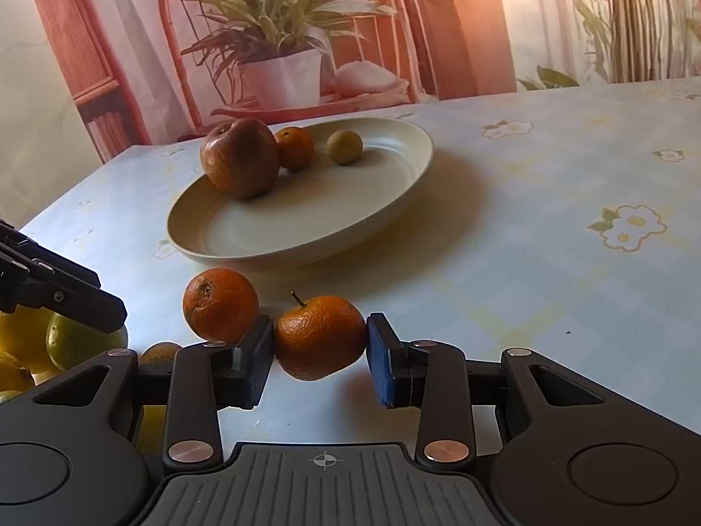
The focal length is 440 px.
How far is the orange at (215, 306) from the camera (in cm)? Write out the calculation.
Actual size ≈ 3.7 cm
Opposite edges: (183, 306), (258, 306)
Size in pixels = 258 − 183 = 75 px
Distance from the camera = focal length × actual size ÷ size in pixels = 440 × 3.7 ÷ 75 = 21.7 cm
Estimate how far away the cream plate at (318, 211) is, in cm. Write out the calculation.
Actual size ≈ 18.1 cm
Opposite edges: (186, 254), (430, 138)
Size in pixels = √((430 − 186)² + (254 − 138)²) = 270 px
Distance from the camera = focal length × actual size ÷ size in pixels = 440 × 18.1 ÷ 270 = 29.5 cm
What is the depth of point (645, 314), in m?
0.142
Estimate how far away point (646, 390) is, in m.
0.115
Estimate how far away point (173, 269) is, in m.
0.293
